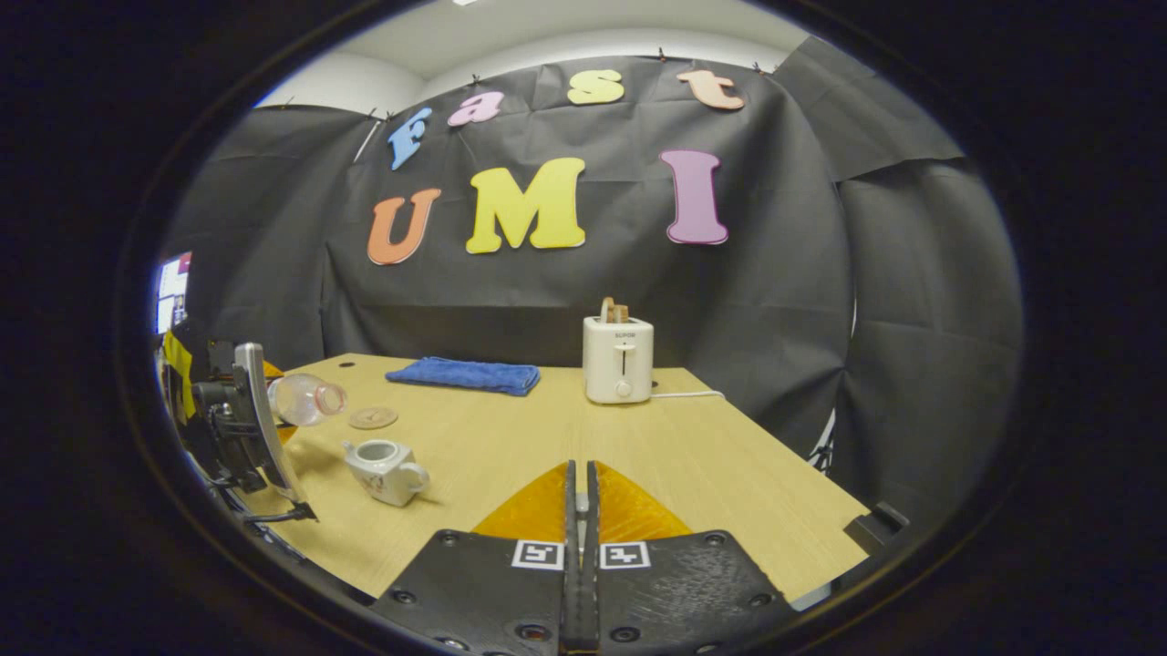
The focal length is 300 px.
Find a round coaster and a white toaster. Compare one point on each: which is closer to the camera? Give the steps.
Round coaster: pixel (372, 417), depth ~ 43.3 cm
White toaster: pixel (618, 358), depth ~ 55.2 cm
Comparison: 43.3 < 55.2
Closer: round coaster
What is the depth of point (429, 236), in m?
0.872
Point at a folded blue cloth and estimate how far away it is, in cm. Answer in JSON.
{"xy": [463, 374], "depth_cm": 66.7}
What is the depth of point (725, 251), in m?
0.668
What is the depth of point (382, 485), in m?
0.202
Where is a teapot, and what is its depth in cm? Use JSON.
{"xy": [385, 469], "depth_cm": 20.5}
